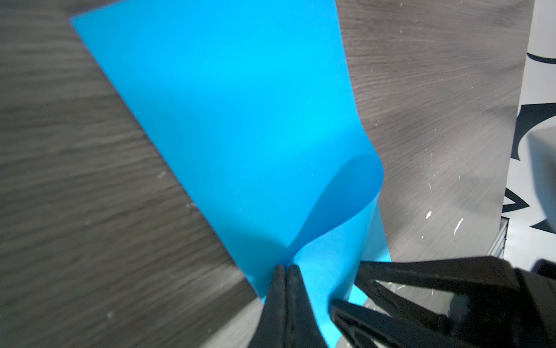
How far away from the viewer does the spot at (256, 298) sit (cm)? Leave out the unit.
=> 10
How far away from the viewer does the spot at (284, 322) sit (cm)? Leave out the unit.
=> 6
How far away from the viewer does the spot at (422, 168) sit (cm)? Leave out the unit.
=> 17
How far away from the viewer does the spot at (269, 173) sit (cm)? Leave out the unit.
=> 9
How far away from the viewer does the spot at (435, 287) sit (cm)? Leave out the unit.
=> 11
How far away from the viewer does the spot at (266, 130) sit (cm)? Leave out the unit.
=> 8
